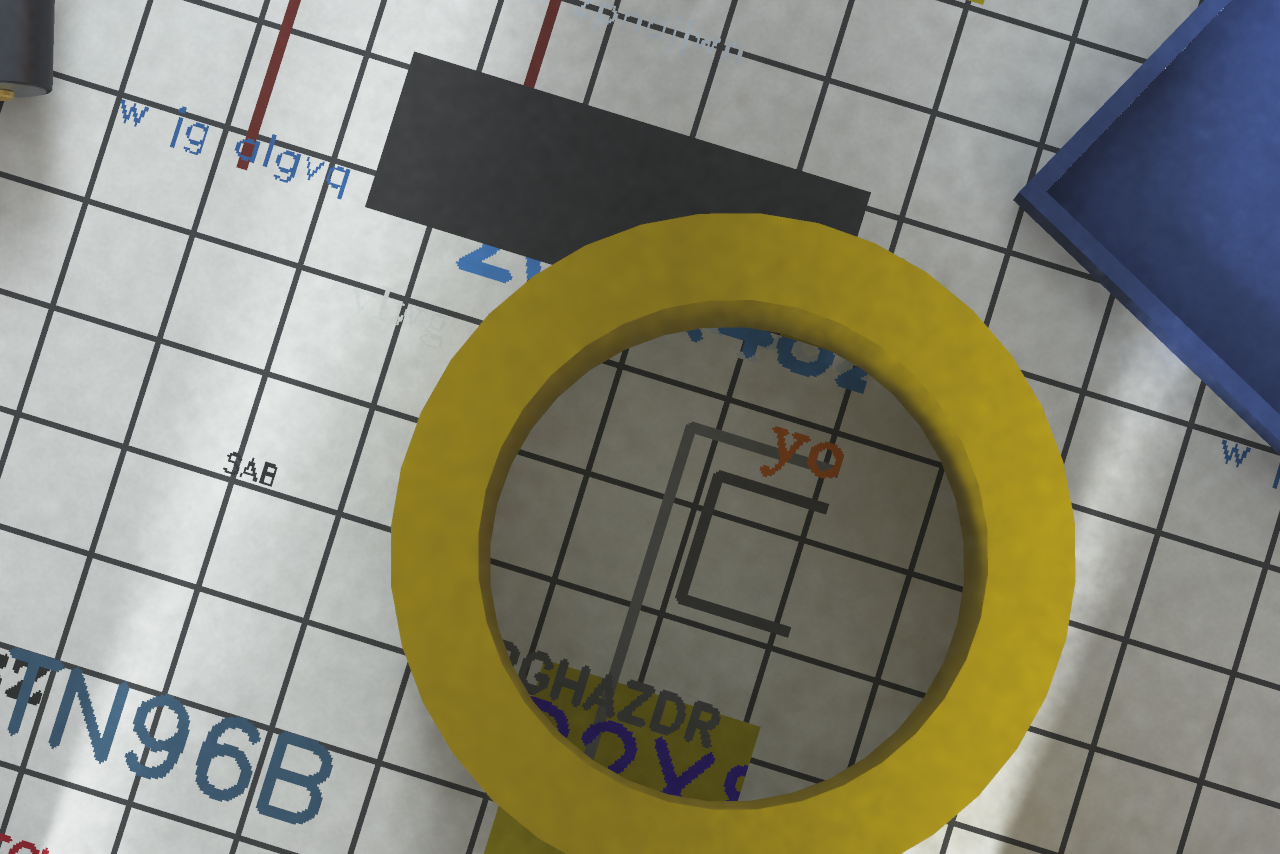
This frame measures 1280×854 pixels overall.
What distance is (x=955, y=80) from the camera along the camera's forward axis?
26.88 inches

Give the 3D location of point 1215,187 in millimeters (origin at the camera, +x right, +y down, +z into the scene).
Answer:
(92, -38, 678)

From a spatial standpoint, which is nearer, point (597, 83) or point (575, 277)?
point (575, 277)

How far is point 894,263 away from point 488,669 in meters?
0.086

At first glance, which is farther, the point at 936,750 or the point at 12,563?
the point at 12,563

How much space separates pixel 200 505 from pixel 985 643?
0.133 meters

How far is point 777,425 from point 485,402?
66mm

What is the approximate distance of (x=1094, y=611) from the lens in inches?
26.67

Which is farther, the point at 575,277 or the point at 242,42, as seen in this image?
the point at 242,42

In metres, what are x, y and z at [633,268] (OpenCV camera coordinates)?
(-0.001, -0.024, 0.633)

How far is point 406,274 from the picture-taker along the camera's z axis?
68.1 centimetres

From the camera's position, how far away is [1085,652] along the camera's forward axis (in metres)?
0.677

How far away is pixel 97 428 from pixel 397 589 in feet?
0.246

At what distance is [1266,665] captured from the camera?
677 mm

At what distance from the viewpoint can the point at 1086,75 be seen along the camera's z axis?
2.240 feet

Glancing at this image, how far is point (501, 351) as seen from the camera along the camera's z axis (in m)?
0.632

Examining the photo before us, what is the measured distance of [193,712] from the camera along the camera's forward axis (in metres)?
0.677

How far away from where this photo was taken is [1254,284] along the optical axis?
0.677m

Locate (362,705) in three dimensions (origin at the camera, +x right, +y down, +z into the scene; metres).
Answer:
(-0.044, 0.044, 0.677)

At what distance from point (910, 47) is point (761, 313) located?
0.195 feet

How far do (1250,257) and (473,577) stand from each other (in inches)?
5.53
